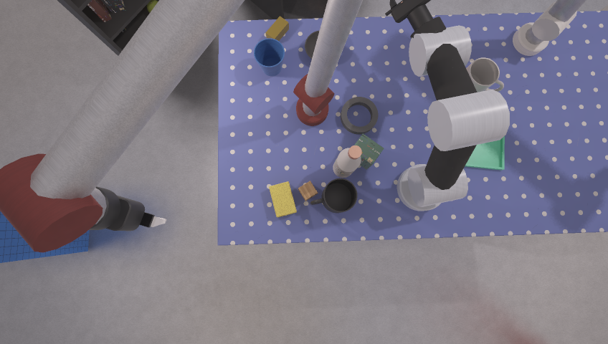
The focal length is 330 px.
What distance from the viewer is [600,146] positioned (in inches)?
39.94

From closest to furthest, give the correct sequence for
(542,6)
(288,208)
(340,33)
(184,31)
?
(184,31) < (340,33) < (288,208) < (542,6)

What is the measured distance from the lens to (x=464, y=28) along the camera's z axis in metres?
0.80

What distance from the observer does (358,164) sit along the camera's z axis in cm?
85.0

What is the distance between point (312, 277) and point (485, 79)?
1.26 m

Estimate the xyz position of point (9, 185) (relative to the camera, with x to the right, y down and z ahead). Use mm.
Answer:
(-299, 13, 339)

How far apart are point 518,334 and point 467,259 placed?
0.45m

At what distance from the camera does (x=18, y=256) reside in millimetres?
1364

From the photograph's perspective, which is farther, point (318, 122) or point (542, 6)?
point (542, 6)

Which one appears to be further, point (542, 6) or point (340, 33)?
point (542, 6)

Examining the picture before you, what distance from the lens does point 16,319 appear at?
1758 millimetres

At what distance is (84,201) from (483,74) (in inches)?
41.95

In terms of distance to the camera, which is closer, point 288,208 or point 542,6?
point 288,208

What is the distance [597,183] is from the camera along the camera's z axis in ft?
3.27

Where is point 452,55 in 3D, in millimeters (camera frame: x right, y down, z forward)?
(334, -262, 754)

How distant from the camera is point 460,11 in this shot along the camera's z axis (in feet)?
6.71

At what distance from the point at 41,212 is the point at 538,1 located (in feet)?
8.73

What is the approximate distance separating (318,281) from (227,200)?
100.8 centimetres

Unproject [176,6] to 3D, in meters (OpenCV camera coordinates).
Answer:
(-0.113, -0.146, 0.295)

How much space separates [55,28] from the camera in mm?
2007

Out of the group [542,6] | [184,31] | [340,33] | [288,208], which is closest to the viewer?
[184,31]

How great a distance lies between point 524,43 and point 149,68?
112.8cm

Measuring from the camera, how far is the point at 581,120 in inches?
40.41
